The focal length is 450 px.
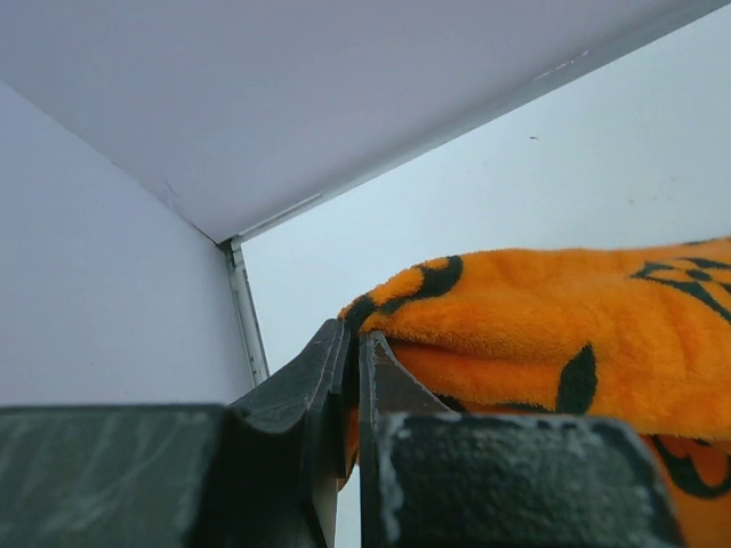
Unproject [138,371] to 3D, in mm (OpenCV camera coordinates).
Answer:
(-252, 101, 482)

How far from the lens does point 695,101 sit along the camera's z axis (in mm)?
646

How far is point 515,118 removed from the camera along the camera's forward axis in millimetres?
732

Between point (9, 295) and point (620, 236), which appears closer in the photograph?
point (9, 295)

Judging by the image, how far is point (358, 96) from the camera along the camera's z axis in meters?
0.67

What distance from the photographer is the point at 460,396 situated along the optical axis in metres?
0.14

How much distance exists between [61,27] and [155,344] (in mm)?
356

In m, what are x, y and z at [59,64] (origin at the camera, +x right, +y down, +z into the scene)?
(-0.347, -0.239, 0.494)

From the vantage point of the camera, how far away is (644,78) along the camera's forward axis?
0.69 meters

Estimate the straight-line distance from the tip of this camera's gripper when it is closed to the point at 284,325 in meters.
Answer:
0.58

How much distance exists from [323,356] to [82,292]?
17.83 inches

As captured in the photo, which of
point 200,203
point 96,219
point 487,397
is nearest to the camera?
point 487,397

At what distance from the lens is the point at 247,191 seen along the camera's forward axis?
2.448 ft

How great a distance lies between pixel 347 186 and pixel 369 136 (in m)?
0.10

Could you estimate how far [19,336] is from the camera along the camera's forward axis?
36.8 cm

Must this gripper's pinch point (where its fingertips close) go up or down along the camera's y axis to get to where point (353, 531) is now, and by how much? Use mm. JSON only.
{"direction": "down", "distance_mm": 302}

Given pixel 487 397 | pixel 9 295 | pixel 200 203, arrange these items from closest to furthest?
pixel 487 397 < pixel 9 295 < pixel 200 203

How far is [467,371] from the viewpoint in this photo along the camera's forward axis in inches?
5.61

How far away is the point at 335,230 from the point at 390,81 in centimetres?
24.7

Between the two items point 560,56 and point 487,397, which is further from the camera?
point 560,56

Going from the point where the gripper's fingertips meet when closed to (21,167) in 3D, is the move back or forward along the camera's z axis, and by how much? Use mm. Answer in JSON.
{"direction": "forward", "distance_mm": 305}

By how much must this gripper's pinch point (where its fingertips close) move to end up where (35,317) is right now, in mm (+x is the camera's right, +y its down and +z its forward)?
(-291, 19, 241)

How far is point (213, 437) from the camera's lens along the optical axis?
3.3 centimetres

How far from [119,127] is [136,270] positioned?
0.623 feet

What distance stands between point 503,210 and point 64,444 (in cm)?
68.5

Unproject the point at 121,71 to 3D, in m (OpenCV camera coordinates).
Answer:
(-0.294, -0.245, 0.522)
